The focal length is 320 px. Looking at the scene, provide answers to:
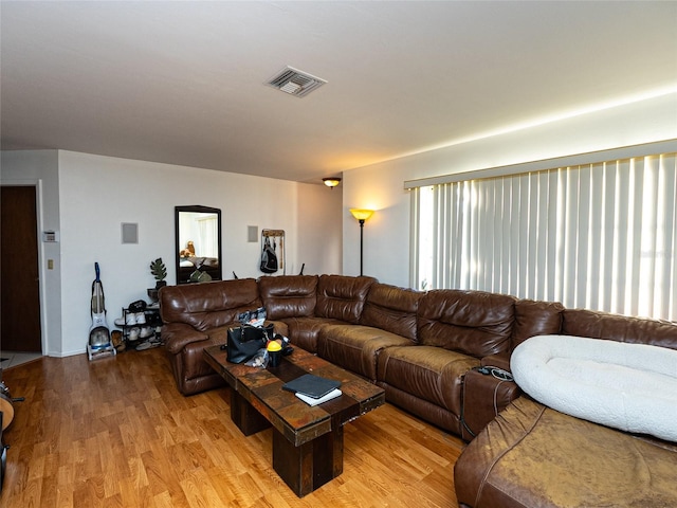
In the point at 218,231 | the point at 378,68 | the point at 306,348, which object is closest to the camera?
the point at 378,68

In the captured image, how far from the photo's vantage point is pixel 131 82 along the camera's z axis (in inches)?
82.4

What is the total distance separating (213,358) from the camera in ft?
8.21

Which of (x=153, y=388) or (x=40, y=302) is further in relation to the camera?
(x=40, y=302)

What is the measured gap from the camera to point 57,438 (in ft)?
7.39

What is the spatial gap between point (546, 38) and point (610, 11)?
25 centimetres

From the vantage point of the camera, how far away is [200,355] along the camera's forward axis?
9.43 feet

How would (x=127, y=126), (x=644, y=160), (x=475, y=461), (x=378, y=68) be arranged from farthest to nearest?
(x=127, y=126) > (x=644, y=160) > (x=378, y=68) > (x=475, y=461)

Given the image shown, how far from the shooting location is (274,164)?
440cm

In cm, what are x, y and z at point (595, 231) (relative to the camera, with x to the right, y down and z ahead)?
(203, -18, 257)

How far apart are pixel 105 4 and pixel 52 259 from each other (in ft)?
11.9

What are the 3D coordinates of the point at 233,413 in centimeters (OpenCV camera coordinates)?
(-80, 122, 248)

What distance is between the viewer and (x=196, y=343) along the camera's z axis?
292 centimetres

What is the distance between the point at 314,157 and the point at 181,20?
99.8 inches

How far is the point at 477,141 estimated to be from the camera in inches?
130

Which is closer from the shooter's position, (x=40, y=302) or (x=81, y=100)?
(x=81, y=100)

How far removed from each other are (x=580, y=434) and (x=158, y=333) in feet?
14.7

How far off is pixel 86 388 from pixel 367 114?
11.7ft

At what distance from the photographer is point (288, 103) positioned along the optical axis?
94.3 inches

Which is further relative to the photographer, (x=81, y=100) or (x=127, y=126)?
(x=127, y=126)

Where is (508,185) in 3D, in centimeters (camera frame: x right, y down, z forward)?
(161, -65, 306)

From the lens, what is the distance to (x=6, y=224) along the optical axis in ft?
12.9

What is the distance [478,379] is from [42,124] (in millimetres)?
4127
